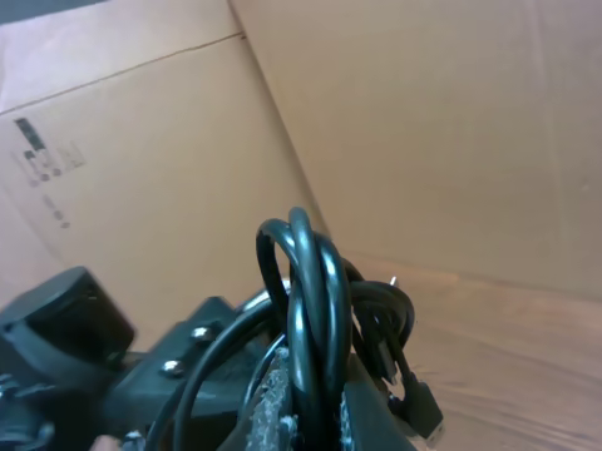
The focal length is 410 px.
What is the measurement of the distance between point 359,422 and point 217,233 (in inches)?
41.91

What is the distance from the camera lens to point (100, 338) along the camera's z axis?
266mm

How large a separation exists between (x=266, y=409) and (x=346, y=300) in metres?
0.026

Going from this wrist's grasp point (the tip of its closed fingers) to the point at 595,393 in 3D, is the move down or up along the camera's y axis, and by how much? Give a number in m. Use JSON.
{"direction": "down", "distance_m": 0.200}

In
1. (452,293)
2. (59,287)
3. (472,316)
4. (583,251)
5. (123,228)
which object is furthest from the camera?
(123,228)

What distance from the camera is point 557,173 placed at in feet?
1.991

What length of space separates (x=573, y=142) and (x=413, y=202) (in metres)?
0.363

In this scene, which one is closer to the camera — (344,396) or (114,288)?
(344,396)

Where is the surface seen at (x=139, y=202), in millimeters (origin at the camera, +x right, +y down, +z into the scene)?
(-375, -55, 983)

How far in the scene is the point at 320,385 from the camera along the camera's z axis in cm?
7.7

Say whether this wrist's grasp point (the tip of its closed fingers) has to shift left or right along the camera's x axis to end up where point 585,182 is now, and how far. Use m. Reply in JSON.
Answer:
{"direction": "right", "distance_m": 0.425}

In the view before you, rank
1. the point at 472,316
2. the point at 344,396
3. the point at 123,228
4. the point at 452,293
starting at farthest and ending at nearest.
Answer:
the point at 123,228 → the point at 452,293 → the point at 472,316 → the point at 344,396

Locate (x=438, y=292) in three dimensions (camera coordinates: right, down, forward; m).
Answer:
(0.299, 0.145, 0.861)

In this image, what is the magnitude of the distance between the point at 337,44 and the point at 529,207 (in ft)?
1.593

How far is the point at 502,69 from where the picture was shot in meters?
0.590

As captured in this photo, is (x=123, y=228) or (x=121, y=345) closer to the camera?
(x=121, y=345)

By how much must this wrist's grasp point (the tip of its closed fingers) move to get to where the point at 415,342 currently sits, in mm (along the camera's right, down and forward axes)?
(213, 189, 666)

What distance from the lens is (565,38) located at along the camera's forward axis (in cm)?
50.8

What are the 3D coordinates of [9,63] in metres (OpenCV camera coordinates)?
(-0.558, -0.313, 0.820)

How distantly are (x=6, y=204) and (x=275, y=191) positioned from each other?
61.3 centimetres

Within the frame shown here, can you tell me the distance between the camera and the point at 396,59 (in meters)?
0.725

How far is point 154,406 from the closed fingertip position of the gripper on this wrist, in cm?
12.9

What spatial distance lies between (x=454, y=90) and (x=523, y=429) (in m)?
0.529

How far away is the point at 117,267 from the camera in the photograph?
3.191ft

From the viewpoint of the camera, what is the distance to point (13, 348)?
250 millimetres

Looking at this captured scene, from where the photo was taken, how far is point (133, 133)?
3.139 feet

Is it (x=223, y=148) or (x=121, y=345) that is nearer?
(x=121, y=345)
